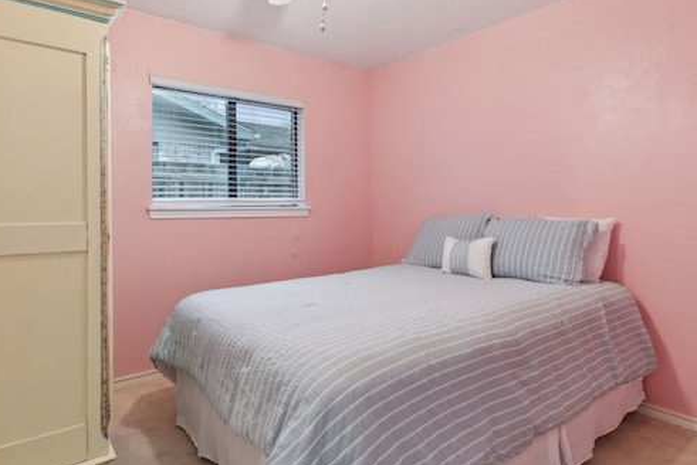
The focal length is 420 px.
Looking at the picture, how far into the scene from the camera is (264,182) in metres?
3.22

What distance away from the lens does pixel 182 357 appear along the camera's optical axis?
1.90m

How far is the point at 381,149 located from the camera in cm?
368

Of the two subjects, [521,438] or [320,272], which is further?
[320,272]

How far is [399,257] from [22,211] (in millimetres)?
2763

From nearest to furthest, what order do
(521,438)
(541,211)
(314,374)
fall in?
(314,374)
(521,438)
(541,211)

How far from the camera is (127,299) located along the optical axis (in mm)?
2603

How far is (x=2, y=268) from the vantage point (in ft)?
4.16

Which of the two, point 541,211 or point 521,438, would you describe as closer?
point 521,438

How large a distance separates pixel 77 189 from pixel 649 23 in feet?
9.07

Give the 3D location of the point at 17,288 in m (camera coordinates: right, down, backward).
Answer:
(-1.02, 0.17, -1.29)

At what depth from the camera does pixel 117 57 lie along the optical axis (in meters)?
2.46

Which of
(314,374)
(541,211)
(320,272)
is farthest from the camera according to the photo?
(320,272)

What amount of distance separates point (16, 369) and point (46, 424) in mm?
208

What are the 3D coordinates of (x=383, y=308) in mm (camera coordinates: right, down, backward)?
(147, 311, -1747)

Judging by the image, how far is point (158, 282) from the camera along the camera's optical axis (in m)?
2.71

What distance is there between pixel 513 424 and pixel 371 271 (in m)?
1.43

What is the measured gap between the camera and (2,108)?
1.24 meters

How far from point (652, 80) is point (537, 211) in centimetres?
93

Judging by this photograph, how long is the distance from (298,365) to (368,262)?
2.60m

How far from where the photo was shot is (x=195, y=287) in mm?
2857

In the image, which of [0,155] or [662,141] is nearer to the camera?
[0,155]

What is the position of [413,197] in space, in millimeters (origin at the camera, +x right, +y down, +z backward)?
(542, -295, -3434)
